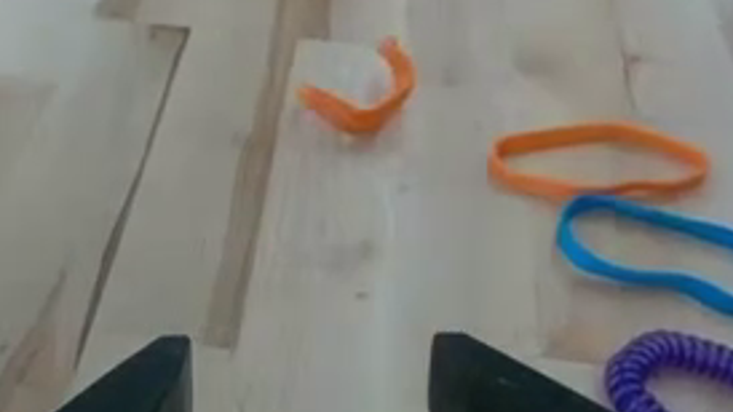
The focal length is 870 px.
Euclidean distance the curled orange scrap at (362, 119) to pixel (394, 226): 5.1 cm
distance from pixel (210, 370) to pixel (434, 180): 10.9 cm
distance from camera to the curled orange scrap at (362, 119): 32.4 cm
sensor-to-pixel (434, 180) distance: 30.9 cm
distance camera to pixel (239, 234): 28.0 cm
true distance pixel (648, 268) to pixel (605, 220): 2.2 cm
